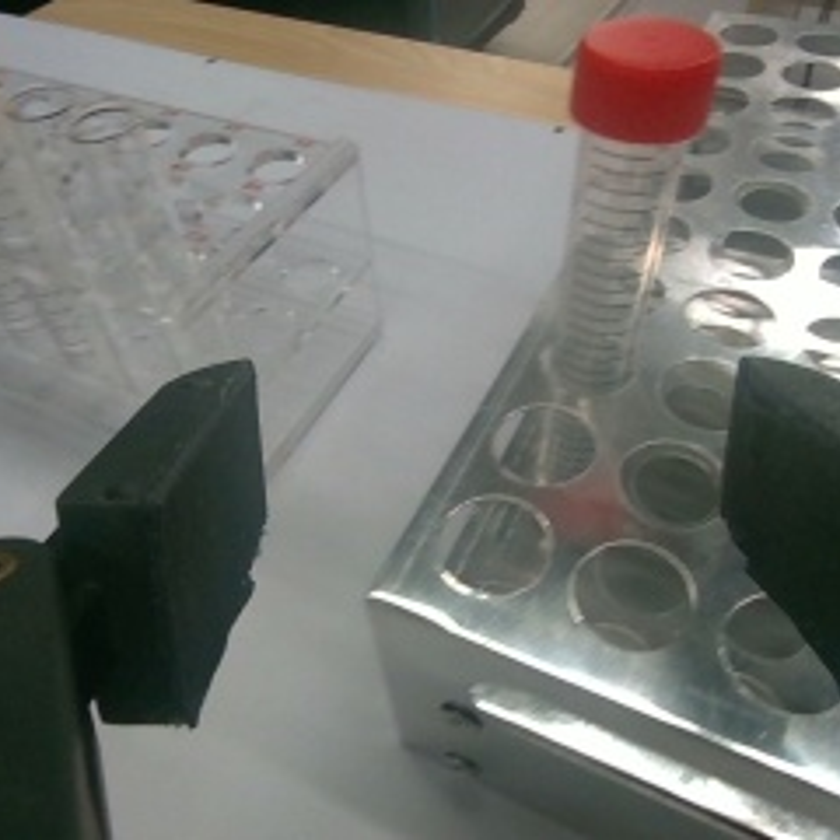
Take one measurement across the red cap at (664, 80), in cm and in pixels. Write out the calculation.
Real size ≈ 1.9 cm
Edge pixels: (575, 80), (715, 80)
Size in the image = 715 - 575 = 140 px
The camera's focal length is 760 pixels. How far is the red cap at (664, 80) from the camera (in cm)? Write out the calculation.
Distance = focal length * real size / size in the image = 760 * 1.9 / 140 = 10.3 cm
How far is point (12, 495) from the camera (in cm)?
22.7
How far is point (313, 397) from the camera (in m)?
0.24
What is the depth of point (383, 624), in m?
0.13
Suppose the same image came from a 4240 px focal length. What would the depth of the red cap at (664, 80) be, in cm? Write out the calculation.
Distance = focal length * real size / size in the image = 4240 * 1.9 / 140 = 57.5 cm
